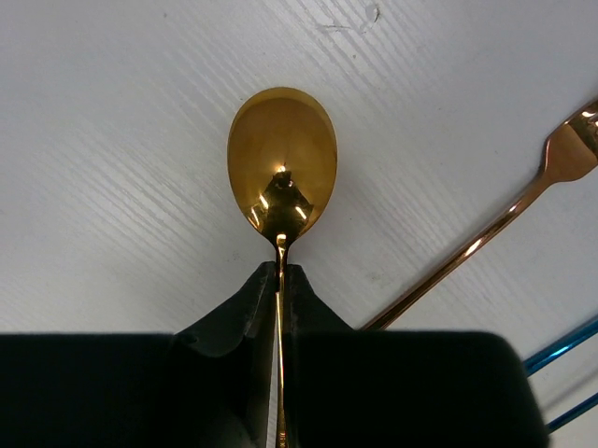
viewer distance to the spot at pixel (482, 21): 12.6 cm
viewer distance to the spot at pixel (121, 243): 15.0 cm
viewer distance to the spot at pixel (235, 175): 13.2 cm
